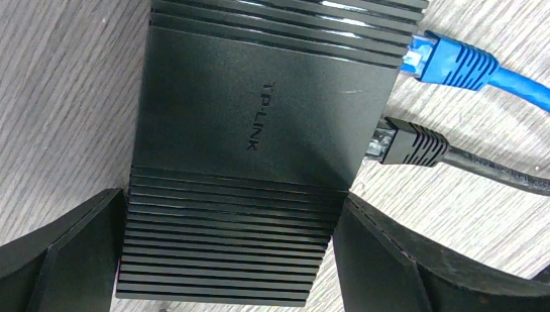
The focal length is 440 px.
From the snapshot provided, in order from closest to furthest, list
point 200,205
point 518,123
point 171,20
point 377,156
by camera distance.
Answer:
1. point 171,20
2. point 200,205
3. point 377,156
4. point 518,123

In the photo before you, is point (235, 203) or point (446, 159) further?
point (446, 159)

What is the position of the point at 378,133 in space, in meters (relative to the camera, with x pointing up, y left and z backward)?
(0.007, -0.032, -0.140)

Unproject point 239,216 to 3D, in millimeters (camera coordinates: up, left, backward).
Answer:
(-18, 11, -129)

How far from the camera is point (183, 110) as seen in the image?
0.357ft

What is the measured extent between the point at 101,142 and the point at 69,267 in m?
0.051

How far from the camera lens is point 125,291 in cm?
13.5

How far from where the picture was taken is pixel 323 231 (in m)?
0.139

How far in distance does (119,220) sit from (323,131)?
0.232ft

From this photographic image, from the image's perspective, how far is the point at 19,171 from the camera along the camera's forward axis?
0.135 m

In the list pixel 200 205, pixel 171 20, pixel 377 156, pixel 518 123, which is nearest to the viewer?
pixel 171 20

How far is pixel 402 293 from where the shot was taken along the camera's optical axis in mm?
88

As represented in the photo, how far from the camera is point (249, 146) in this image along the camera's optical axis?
0.387 feet

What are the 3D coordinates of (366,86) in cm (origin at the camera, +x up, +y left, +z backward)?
(1.8, -2.4, -11.5)

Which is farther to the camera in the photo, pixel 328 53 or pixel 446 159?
pixel 446 159

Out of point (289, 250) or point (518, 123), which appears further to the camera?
point (518, 123)

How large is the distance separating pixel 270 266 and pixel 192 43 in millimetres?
76

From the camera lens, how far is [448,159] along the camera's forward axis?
15.9 centimetres

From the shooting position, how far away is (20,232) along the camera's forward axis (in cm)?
14.7

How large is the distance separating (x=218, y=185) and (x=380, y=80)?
5.2cm

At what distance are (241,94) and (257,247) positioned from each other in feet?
0.169

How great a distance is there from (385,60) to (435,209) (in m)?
0.094

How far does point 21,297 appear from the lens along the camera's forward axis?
0.074 meters
